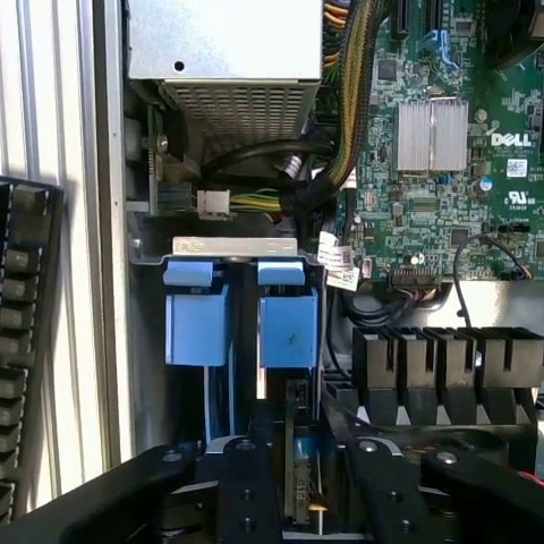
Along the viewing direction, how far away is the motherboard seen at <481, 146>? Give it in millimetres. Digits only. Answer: 289
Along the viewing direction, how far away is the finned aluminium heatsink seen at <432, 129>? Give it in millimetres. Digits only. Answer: 280
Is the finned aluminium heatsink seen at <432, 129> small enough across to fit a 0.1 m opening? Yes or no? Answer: Yes.
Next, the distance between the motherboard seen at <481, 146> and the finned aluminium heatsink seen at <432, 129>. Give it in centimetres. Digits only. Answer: 3.7
